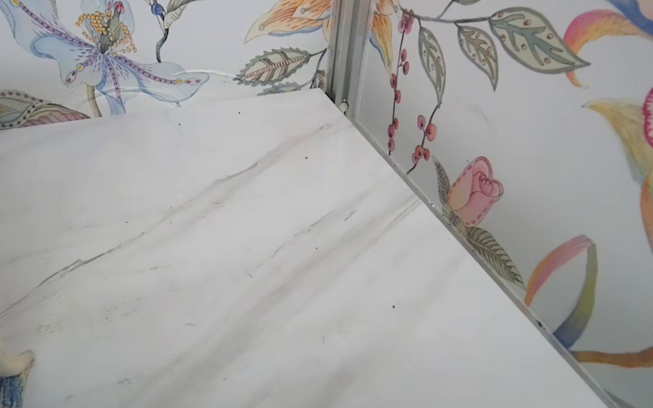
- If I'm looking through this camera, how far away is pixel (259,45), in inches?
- 20.8 in
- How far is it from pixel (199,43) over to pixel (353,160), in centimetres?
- 23.6 cm
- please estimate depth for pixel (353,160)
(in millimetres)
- 430 mm
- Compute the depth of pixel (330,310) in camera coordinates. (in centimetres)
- 28.8 cm
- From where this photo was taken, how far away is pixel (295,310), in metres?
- 0.285 m
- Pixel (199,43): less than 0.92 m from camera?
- yes
